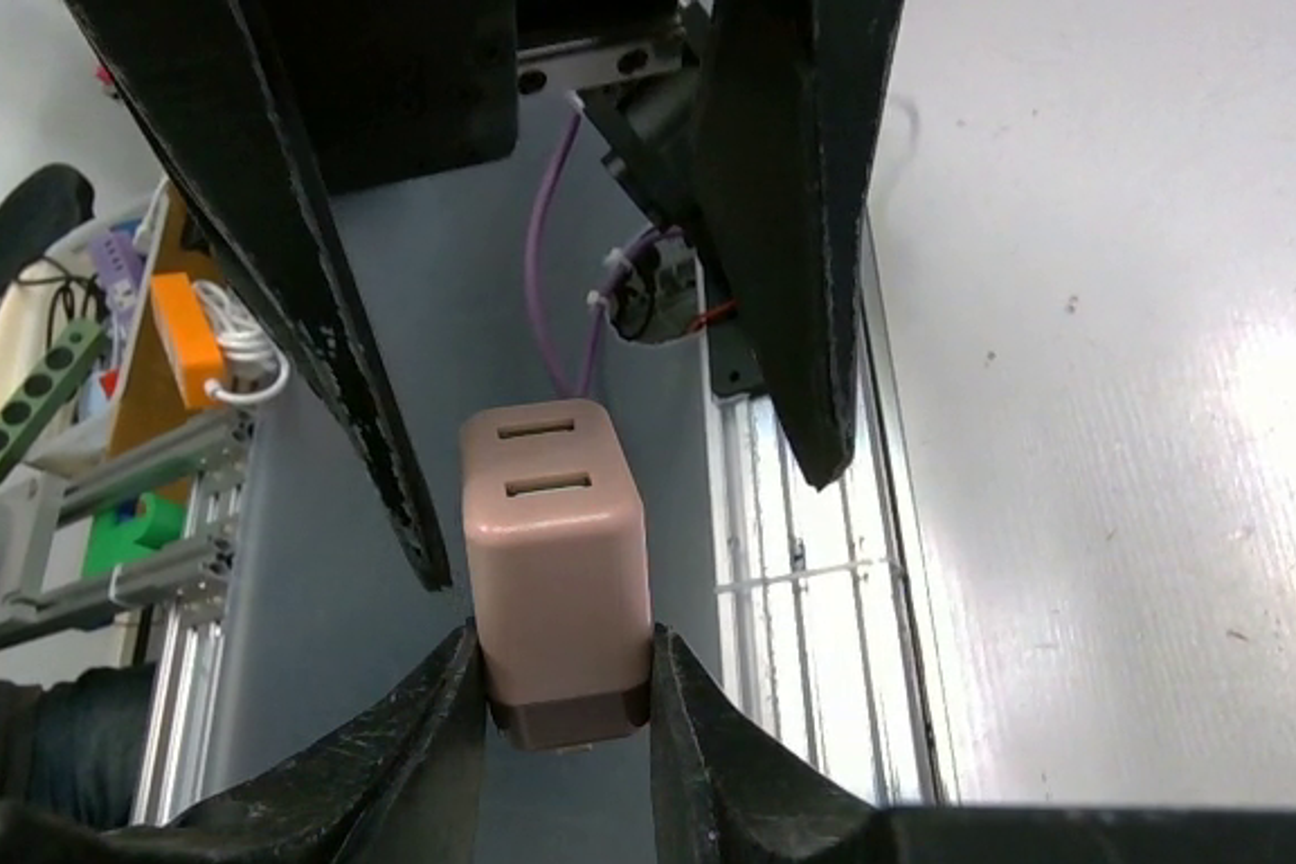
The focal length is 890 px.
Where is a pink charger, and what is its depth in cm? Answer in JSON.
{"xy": [556, 565], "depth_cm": 12.4}
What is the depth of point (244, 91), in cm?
10.4
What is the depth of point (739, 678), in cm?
43.2
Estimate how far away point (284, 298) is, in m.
0.116
